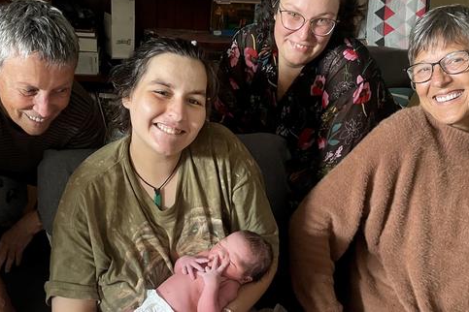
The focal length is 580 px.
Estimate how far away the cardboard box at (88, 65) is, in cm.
307.8
